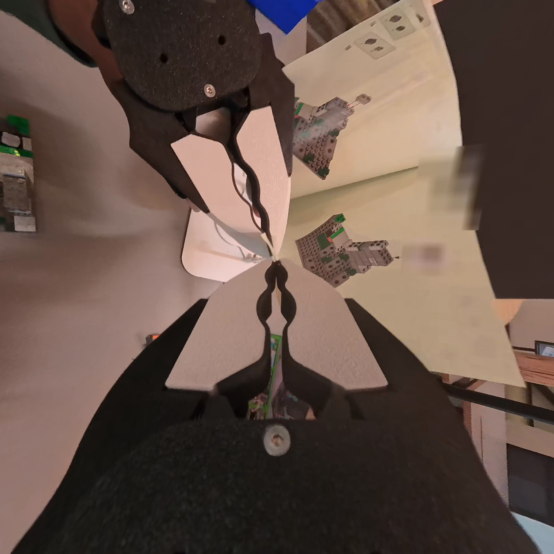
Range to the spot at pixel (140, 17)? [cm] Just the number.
10.5
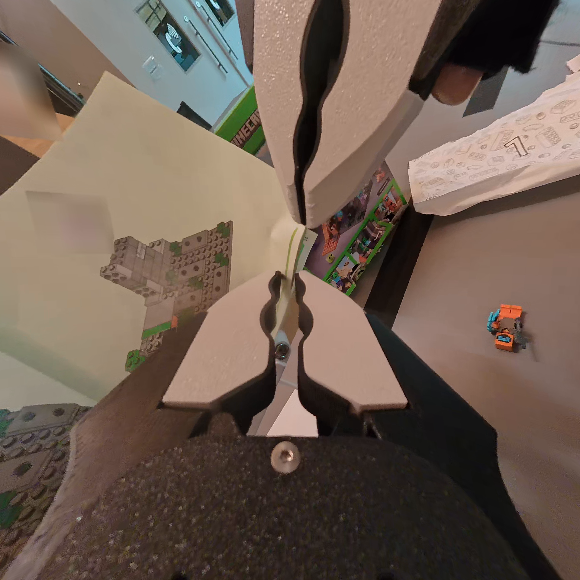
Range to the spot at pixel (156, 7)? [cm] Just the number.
345.2
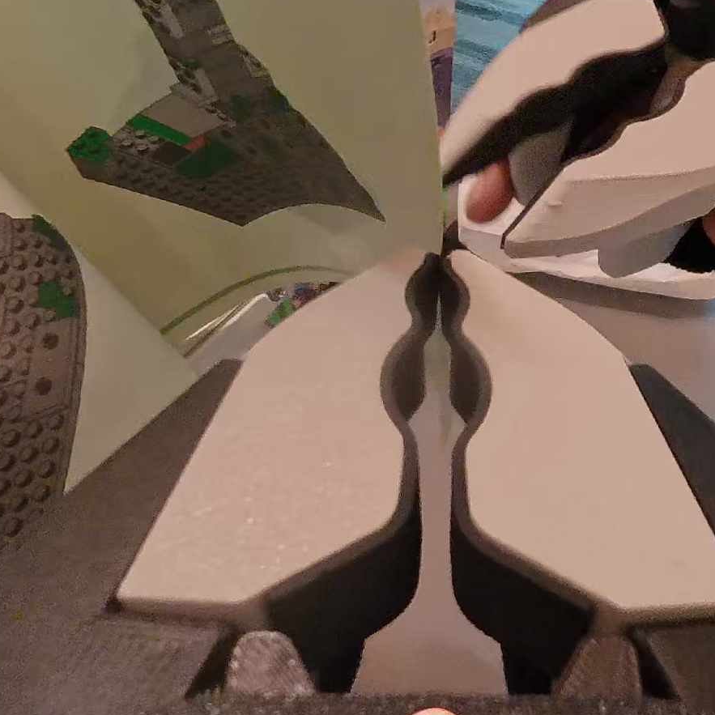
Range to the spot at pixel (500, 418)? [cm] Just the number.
8.5
